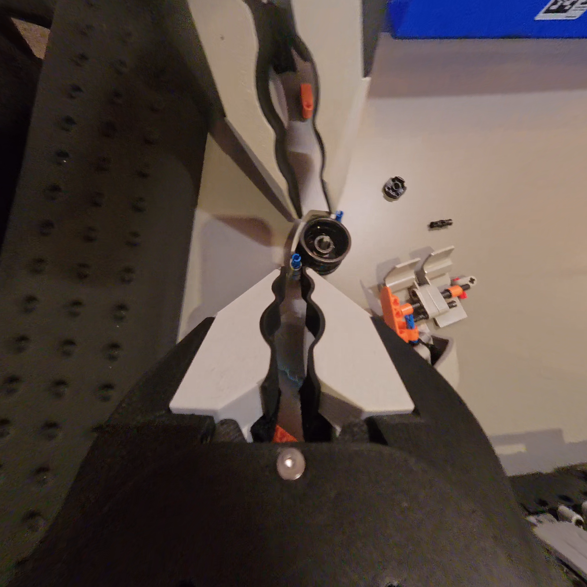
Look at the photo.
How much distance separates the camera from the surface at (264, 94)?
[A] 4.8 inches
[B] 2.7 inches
A

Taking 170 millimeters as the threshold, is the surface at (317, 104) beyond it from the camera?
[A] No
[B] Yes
A

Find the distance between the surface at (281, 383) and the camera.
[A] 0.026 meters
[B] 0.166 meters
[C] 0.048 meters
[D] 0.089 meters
B

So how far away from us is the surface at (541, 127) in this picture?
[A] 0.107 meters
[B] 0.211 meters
B

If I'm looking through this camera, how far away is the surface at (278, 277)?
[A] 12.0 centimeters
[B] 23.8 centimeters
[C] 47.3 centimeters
A

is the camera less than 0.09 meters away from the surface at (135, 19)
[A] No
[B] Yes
A

